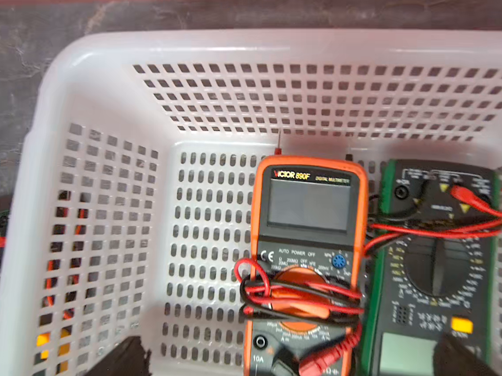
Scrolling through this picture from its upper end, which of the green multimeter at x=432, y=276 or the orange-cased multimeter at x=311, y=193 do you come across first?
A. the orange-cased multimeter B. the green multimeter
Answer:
A
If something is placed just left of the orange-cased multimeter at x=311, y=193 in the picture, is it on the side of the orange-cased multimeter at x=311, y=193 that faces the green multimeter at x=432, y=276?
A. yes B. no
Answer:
B
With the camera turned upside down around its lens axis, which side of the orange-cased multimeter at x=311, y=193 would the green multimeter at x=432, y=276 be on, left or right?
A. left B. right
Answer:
A
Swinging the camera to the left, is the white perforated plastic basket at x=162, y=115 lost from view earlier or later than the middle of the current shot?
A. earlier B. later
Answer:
B
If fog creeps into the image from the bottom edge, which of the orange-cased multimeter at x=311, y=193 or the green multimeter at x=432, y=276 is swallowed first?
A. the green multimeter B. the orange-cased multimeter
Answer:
A
